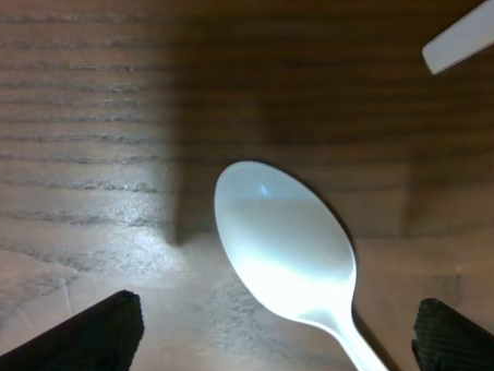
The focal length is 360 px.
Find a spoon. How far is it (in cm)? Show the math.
Position in the image: (287, 248)
Endpoints: (269, 309), (353, 253)
Apparent size = √((353 − 269)² + (309 − 253)²) = 101 px
True size ≈ 3.5 cm
Depth = focal length × true size / apparent size = 360 × 3.5 / 101 = 12.5 cm
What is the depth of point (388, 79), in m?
0.100
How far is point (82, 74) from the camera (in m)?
0.097
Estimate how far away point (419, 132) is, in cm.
10.5
